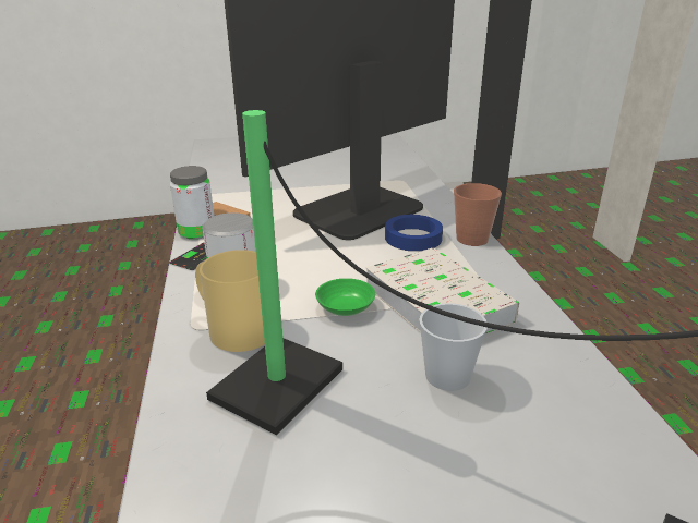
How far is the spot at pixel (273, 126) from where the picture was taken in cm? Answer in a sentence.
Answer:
Looking through the camera, the spot at pixel (273, 126) is about 89.1 centimetres away.
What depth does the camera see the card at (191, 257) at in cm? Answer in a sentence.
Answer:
From the look of it, the card at (191, 257) is 94.3 centimetres from the camera.
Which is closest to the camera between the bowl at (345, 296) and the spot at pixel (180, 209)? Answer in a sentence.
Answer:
Between the spot at pixel (180, 209) and the bowl at (345, 296), the nearer to the camera turns out to be the bowl at (345, 296).
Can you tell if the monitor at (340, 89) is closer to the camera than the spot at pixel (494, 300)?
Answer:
no
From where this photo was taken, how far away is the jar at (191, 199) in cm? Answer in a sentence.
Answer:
Seen from the camera, the jar at (191, 199) lies at a depth of 96.5 centimetres.
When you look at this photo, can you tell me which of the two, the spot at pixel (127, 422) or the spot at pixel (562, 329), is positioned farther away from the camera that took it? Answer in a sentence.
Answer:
Comparing the spot at pixel (562, 329) and the spot at pixel (127, 422), the more distant object is the spot at pixel (127, 422).
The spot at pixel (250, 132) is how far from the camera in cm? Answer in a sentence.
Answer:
The distance from the camera to the spot at pixel (250, 132) is 51.1 centimetres.
